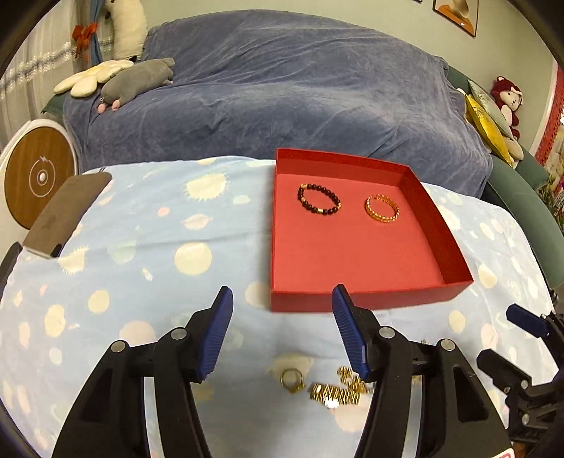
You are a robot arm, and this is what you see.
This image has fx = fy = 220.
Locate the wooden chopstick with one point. Not found.
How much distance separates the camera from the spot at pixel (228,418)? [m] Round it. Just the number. 0.13
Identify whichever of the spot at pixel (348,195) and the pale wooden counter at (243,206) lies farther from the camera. Not in view.
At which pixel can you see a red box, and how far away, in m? (366,247), 0.27 m
